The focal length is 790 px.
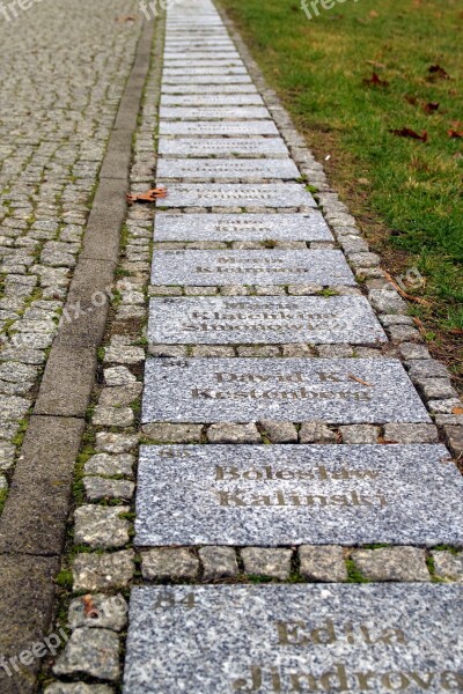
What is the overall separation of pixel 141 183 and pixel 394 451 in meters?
3.46

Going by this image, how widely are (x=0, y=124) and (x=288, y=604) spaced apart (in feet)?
20.5

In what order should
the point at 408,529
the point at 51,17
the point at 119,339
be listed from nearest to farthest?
1. the point at 408,529
2. the point at 119,339
3. the point at 51,17

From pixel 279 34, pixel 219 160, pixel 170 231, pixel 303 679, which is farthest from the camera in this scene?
pixel 279 34

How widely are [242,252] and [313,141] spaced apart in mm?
2516

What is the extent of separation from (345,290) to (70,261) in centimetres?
156

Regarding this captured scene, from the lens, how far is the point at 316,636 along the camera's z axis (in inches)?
82.1

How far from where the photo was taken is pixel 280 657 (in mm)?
2027

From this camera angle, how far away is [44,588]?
7.33 feet

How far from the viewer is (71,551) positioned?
2404 millimetres

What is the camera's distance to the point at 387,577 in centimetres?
230

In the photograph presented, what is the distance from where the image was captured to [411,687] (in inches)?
77.3

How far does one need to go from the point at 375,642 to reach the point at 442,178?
14.1 feet

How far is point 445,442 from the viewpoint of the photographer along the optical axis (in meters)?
2.95

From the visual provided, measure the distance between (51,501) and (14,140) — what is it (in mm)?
4982

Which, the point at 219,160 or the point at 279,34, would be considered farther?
the point at 279,34

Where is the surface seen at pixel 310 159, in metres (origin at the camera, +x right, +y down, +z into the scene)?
(0.62, -1.48, 6.24)

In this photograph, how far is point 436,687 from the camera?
1.97 meters

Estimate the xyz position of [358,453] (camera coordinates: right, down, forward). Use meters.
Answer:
(0.45, 0.38, 2.83)

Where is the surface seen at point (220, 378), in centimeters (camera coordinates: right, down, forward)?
(-5, 13, 329)

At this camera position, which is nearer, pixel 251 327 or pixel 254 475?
pixel 254 475

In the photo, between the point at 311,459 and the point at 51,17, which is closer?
the point at 311,459

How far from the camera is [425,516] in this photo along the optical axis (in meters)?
2.55
